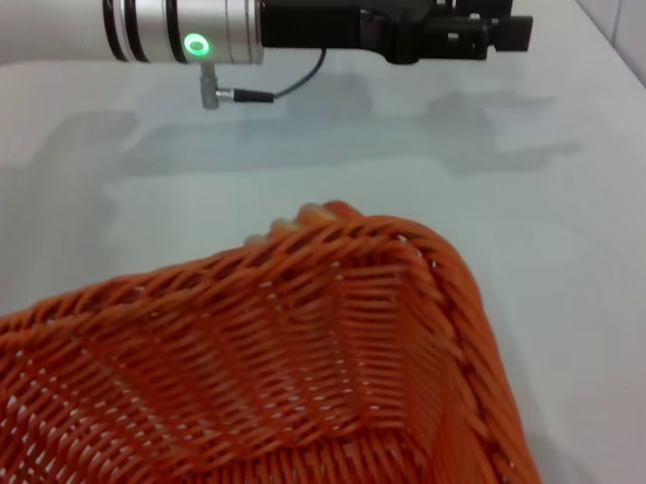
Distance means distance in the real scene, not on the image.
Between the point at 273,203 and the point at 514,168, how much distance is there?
15.1 cm

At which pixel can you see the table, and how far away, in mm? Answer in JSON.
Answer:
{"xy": [515, 134], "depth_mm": 464}

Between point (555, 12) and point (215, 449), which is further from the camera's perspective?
point (555, 12)

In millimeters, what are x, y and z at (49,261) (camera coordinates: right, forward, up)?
(-159, 419, -12)

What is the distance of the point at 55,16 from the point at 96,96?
0.15 m

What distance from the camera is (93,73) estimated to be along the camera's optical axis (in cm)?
57.4

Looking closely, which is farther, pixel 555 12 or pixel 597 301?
pixel 555 12

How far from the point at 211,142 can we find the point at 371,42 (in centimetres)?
14.5

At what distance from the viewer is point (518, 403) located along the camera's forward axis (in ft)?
1.06

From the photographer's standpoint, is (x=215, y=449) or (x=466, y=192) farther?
(x=466, y=192)

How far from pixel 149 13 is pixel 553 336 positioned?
0.27 m

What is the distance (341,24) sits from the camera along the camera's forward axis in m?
0.40

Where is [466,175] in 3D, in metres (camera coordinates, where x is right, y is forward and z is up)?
(0.089, 0.440, 0.042)

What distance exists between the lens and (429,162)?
1.484 feet

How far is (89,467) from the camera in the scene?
30.2 centimetres

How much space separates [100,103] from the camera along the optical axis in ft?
1.77

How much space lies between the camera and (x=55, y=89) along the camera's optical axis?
55.9cm

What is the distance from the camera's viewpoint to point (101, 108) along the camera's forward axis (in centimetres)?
53.5
